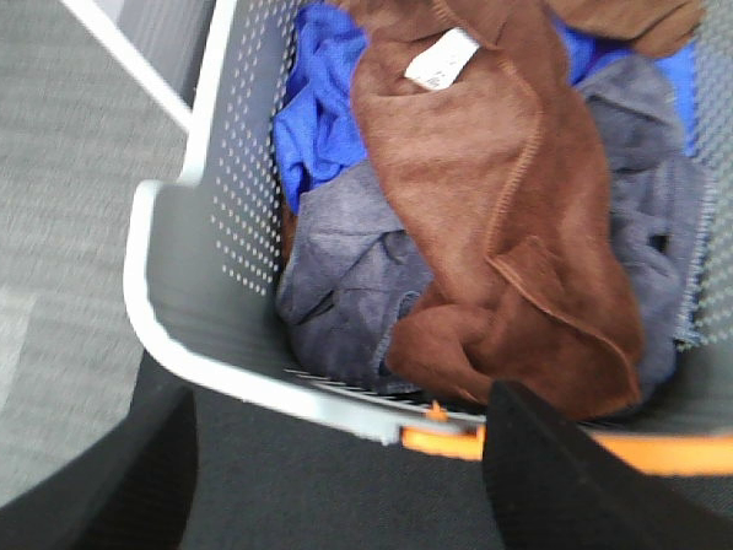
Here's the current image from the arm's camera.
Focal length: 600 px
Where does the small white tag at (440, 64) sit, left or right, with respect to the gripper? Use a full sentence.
In this image, the small white tag at (440, 64) sits on the gripper's right.
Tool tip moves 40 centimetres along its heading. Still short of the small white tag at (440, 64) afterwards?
no
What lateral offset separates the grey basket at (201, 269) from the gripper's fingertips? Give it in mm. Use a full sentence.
To line the gripper up with the grey basket at (201, 269), it needs to move 63 millimetres left.
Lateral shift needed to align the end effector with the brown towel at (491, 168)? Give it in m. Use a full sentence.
The lateral shift required before the jaws line up with the brown towel at (491, 168) is 0.083 metres right.
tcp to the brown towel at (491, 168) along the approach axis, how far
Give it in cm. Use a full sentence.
Projected onto the approach axis, the distance from the fingertips to the brown towel at (491, 168) comes to 21.2 centimetres.
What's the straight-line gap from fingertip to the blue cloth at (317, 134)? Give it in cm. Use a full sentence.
The Euclidean distance from the gripper fingertips to the blue cloth at (317, 134) is 28.3 centimetres.
